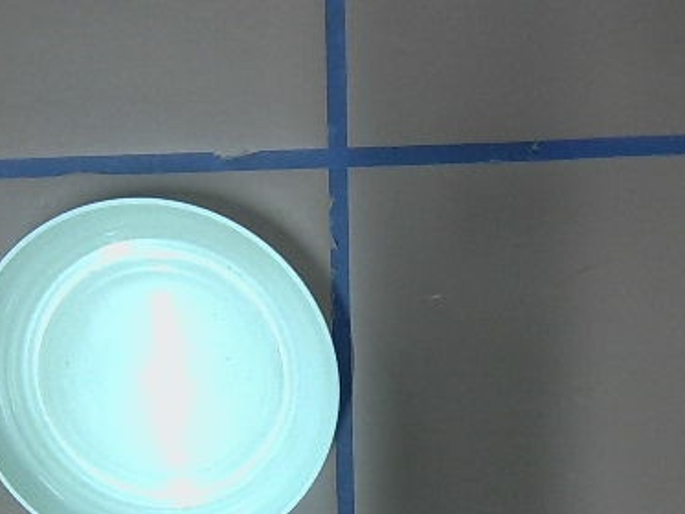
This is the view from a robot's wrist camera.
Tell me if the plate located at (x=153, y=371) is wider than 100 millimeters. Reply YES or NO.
YES

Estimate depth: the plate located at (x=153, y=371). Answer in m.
0.470 meters

